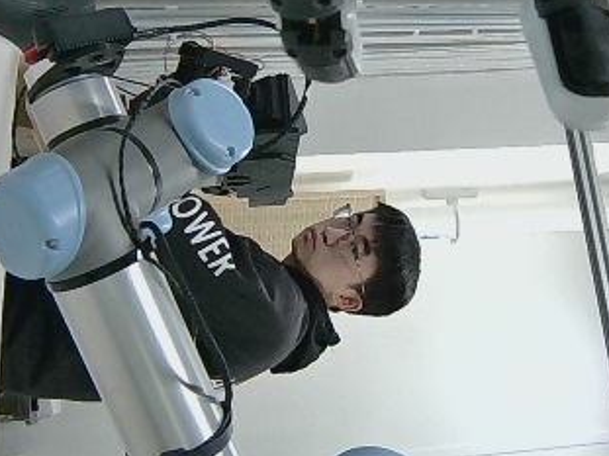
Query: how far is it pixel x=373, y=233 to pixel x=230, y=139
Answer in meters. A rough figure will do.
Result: 1.02 m
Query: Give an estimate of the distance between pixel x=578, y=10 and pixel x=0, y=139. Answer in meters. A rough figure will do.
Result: 1.21 m
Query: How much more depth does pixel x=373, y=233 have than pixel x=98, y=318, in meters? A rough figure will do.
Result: 1.06 m
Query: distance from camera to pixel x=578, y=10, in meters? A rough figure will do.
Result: 0.21 m
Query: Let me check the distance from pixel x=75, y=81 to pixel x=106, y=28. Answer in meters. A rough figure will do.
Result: 0.06 m
